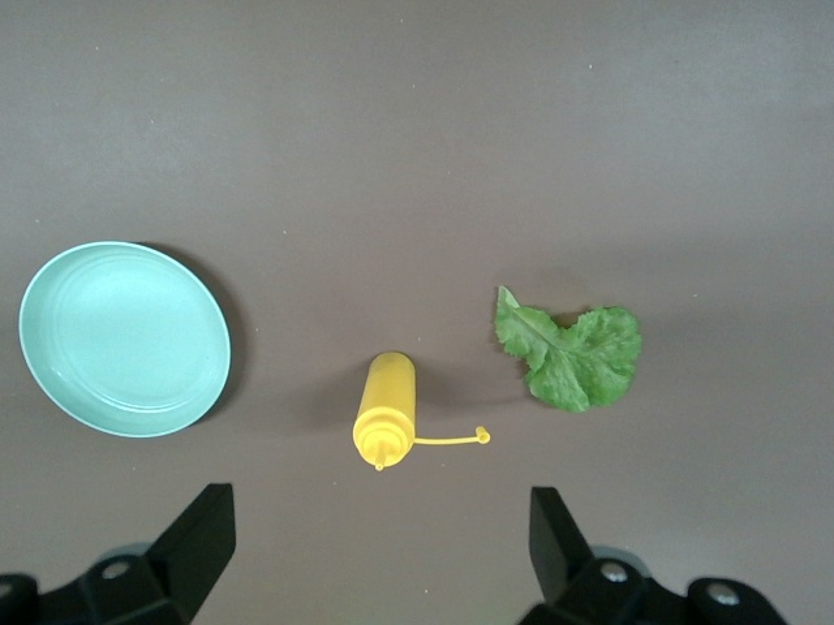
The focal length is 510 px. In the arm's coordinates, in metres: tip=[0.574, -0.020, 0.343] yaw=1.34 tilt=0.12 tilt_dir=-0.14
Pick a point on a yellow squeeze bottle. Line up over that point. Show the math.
Yellow squeeze bottle: at (383, 429)
Where the gripper would land: (401, 295)
Error right in the picture ≈ -0.014 m
Error up in the picture ≈ -0.073 m
Picture right, in the arm's axes = (cos(yaw), sin(yaw)) = (cos(1.34), sin(1.34)) = (0.229, 0.973)
Picture up, in the arm's axes = (-sin(yaw), cos(yaw)) = (-0.973, 0.229)
Move = error right · picture right + error up · picture up = -0.014 · (0.229, 0.973) + (-0.073) · (-0.973, 0.229) = (0.068, -0.030) m
New position = tip + move = (0.574, -0.020) + (0.068, -0.030) = (0.642, -0.050) m
Distance to move = √(0.068² + (-0.030)²) = 0.074 m
Lined up before the move (within 0.02 m)? 0.074 ≥ 0.02, so no
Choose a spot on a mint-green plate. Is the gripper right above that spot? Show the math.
Mint-green plate: at (125, 345)
Where the gripper would land: (401, 295)
Error right in the picture ≈ -0.277 m
Error up in the picture ≈ -0.046 m
Picture right, in the arm's axes = (cos(yaw), sin(yaw)) = (cos(1.34), sin(1.34)) = (0.229, 0.973)
Picture up, in the arm's axes = (-sin(yaw), cos(yaw)) = (-0.973, 0.229)
Move = error right · picture right + error up · picture up = -0.277 · (0.229, 0.973) + (-0.046) · (-0.973, 0.229) = (-0.019, -0.280) m
New position = tip + move = (0.574, -0.020) + (-0.019, -0.280) = (0.555, -0.300) m
Distance to move = √((-0.019)² + (-0.280)²) = 0.281 m
Lined up (within 0.02 m)? 0.281 ≥ 0.02, so no
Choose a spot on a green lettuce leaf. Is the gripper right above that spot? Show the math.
Green lettuce leaf: at (580, 363)
Where the gripper would land: (401, 295)
Error right in the picture ≈ 0.178 m
Error up in the picture ≈ -0.073 m
Picture right, in the arm's axes = (cos(yaw), sin(yaw)) = (cos(1.34), sin(1.34)) = (0.229, 0.973)
Picture up, in the arm's axes = (-sin(yaw), cos(yaw)) = (-0.973, 0.229)
Move = error right · picture right + error up · picture up = 0.178 · (0.229, 0.973) + (-0.073) · (-0.973, 0.229) = (0.112, 0.156) m
New position = tip + move = (0.574, -0.020) + (0.112, 0.156) = (0.686, 0.136) m
Distance to move = √(0.112² + 0.156²) = 0.192 m
Lined up (within 0.02 m)? 0.192 ≥ 0.02, so no
